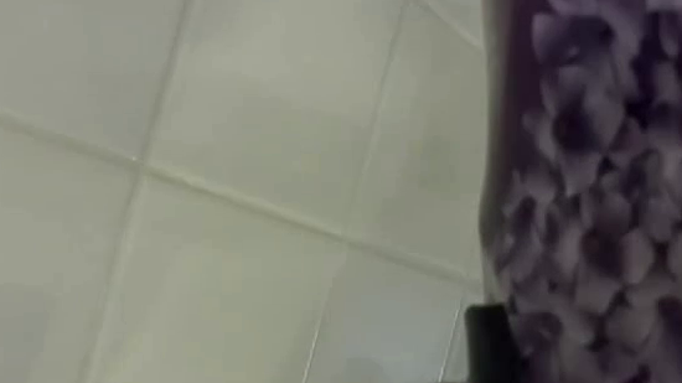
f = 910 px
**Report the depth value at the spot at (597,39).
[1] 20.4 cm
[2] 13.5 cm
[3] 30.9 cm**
2

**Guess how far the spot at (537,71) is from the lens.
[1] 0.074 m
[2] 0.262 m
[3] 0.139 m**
3

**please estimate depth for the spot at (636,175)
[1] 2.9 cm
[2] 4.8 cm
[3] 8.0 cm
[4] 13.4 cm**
4

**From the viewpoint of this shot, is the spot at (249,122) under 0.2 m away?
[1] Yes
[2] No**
2

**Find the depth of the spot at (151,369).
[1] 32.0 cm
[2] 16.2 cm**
1

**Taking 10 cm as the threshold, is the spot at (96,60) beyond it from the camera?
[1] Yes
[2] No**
1

